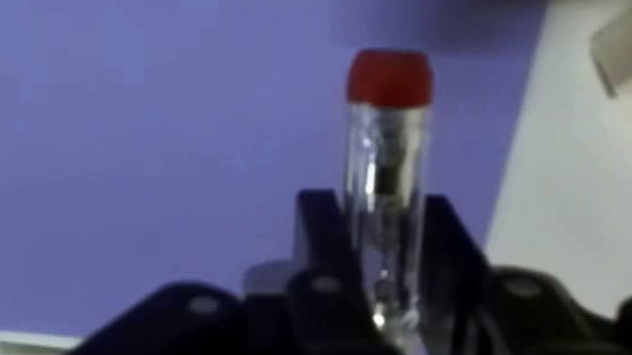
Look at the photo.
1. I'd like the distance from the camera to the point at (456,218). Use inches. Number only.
6.2
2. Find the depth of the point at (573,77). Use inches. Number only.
9.2
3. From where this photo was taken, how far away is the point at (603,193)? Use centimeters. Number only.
25.6
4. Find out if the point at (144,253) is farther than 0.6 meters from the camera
No
